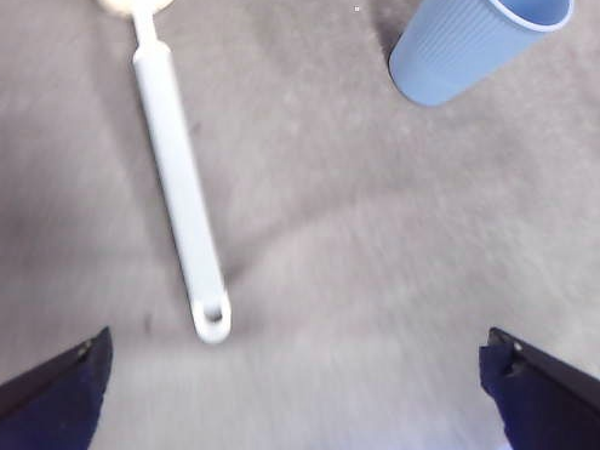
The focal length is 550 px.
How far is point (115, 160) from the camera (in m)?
0.311
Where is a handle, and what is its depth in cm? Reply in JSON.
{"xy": [211, 309], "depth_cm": 30.1}
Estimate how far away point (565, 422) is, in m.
0.082
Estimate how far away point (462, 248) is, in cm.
38.4
